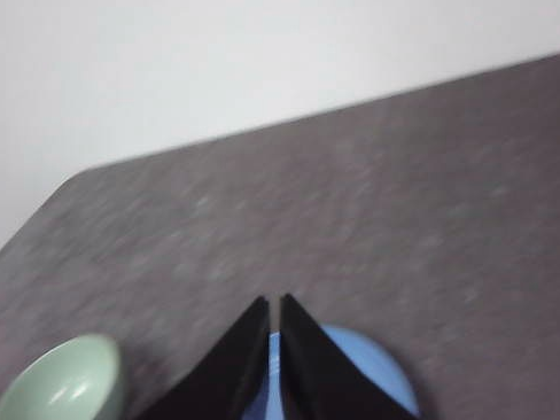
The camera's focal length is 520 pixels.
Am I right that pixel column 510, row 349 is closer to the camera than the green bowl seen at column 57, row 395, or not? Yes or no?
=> Yes.
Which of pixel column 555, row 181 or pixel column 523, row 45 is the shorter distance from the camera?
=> The closer one is pixel column 555, row 181.
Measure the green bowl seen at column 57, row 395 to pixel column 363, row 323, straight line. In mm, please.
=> Around 327 mm, point to point.
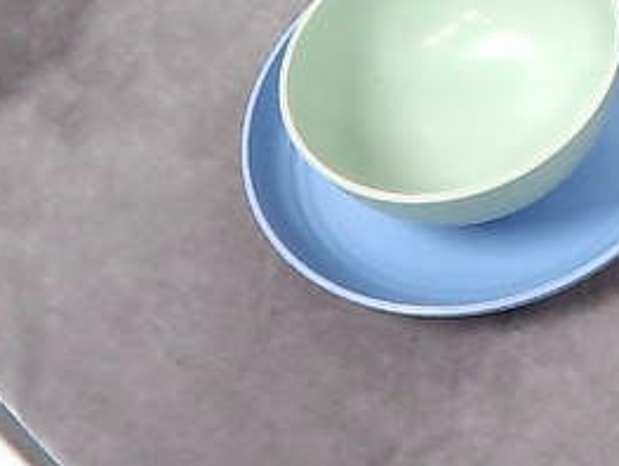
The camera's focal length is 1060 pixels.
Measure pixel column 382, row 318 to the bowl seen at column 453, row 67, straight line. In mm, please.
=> Around 116 mm, point to point.
